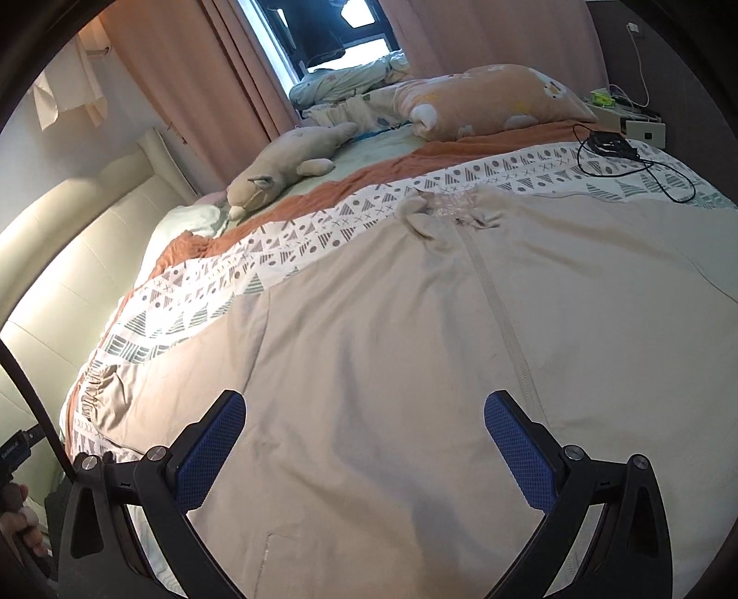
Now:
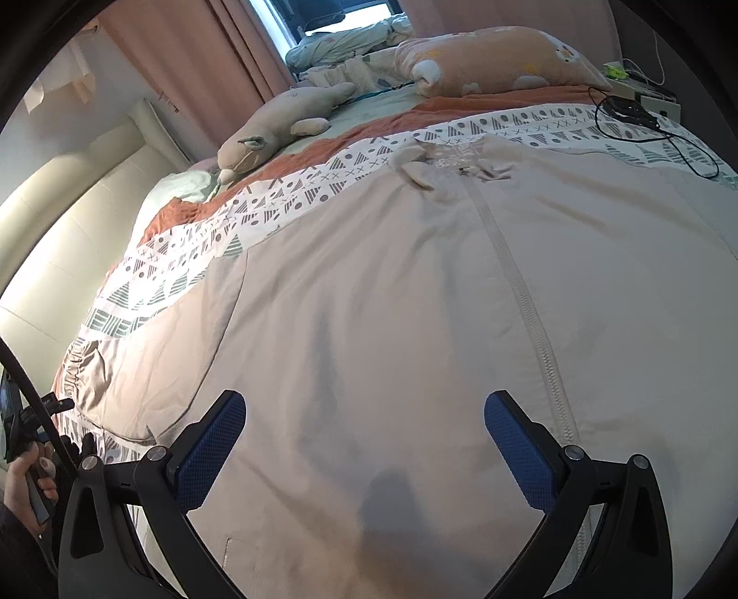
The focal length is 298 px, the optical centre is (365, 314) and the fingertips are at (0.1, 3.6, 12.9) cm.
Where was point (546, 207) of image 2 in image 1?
[530, 251]
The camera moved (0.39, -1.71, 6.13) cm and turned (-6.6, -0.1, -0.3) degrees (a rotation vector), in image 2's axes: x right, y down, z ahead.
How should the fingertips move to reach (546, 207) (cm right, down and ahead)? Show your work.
In image 1: (530, 251)
Lens distortion: too large to triangulate
Estimated depth ~ 24.7 cm
Right of the camera ~ 18.4 cm
Down from the camera ~ -11.0 cm
From the fingertips = (right, down, depth) - fingertips = (18.4, -11.0, 24.7) - (0.1, 3.6, 12.9) = (18.3, -14.6, 11.8) cm
Between the fingers? no
